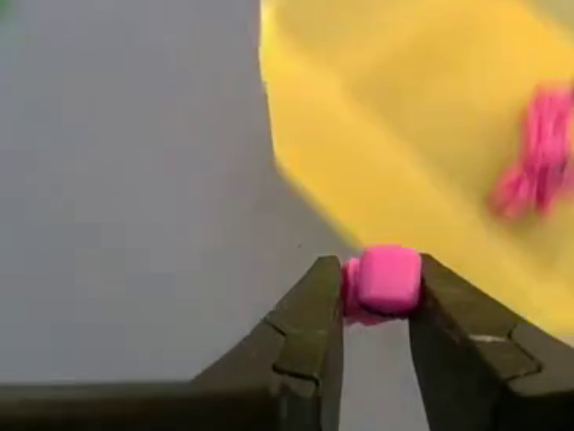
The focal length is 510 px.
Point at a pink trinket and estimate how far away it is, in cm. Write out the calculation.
Pixel: (385, 281)
Edge pixels: (381, 246), (381, 322)
Span in pixels = 322 - 246 = 76 px
Real span ≈ 1.4 cm
Depth = focal length * real span / span in pixels = 510 * 1.4 / 76 = 9.4 cm
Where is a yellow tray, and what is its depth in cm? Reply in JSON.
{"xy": [436, 102], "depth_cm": 22.1}
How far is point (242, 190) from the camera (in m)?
0.19
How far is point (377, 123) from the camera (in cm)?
21.0
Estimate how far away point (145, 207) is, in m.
0.18
